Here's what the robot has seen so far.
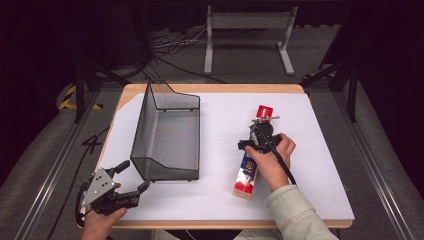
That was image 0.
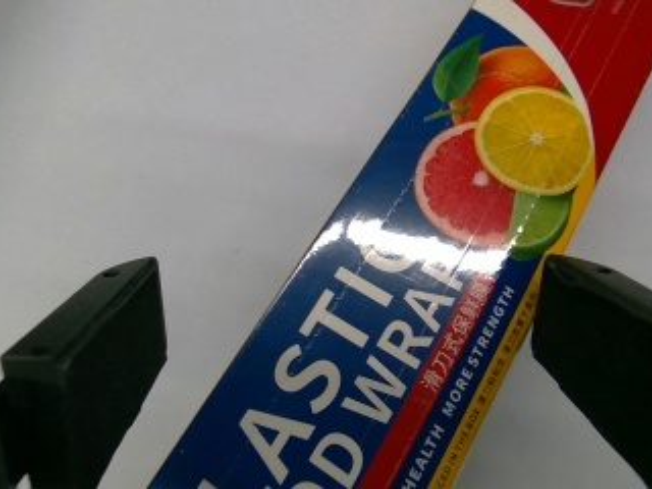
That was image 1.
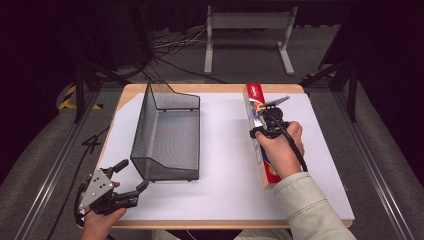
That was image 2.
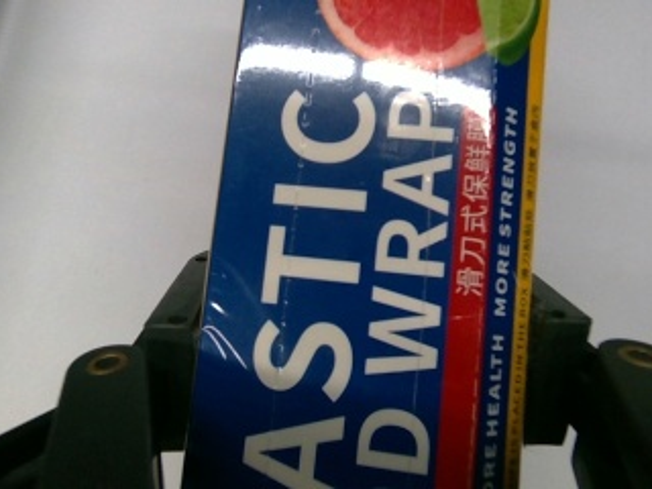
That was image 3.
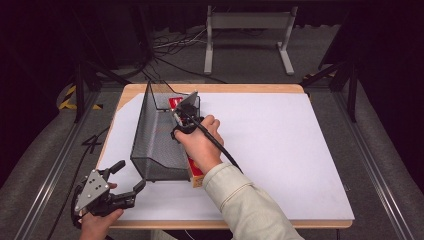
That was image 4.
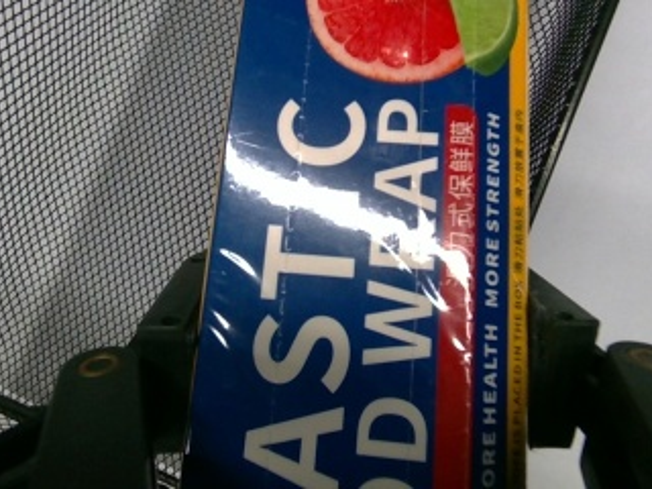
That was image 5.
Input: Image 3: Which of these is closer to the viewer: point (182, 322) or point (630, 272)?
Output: Point (182, 322).
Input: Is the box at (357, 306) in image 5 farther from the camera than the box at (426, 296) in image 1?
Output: No.
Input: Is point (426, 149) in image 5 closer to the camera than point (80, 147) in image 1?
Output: Yes.
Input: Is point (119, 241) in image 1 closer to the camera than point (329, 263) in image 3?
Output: No.
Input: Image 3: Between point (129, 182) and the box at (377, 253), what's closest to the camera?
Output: The box at (377, 253).
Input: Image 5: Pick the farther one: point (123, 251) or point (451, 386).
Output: Point (123, 251).
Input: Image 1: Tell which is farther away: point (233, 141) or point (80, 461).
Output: Point (233, 141).
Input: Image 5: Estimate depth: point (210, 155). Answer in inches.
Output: 7.8 in.
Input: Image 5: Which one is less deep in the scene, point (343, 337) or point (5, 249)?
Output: Point (343, 337).
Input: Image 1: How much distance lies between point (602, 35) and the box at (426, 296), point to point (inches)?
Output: 3.6 in.
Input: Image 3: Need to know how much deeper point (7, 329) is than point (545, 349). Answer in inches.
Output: 4.8 in.
